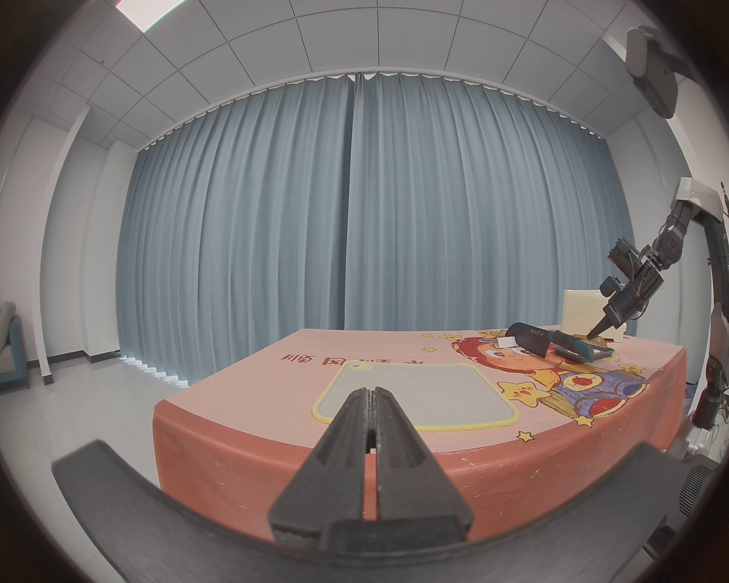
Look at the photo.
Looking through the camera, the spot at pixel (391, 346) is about 51 cm away.
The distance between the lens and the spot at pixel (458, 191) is 117 cm.
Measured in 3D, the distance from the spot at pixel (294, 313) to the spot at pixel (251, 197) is 94 cm.
